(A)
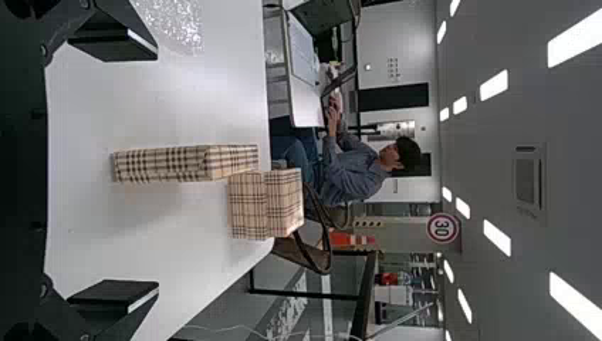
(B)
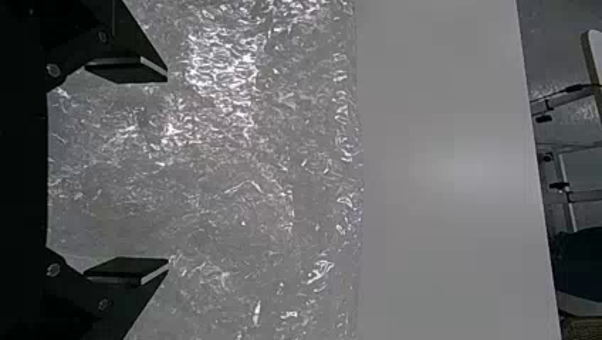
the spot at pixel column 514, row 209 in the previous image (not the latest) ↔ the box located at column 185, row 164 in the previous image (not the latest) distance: 4.71m
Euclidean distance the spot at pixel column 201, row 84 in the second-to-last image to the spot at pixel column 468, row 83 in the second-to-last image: 6.16m
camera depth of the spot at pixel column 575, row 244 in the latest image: 1.37m
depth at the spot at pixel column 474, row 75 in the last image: 0.32m
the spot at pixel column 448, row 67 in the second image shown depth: 0.31m
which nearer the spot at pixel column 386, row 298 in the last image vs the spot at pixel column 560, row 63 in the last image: the spot at pixel column 386, row 298 in the last image
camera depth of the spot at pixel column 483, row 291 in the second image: 0.27m
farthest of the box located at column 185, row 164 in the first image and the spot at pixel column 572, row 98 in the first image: the spot at pixel column 572, row 98 in the first image
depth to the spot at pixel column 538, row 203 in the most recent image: 0.33m
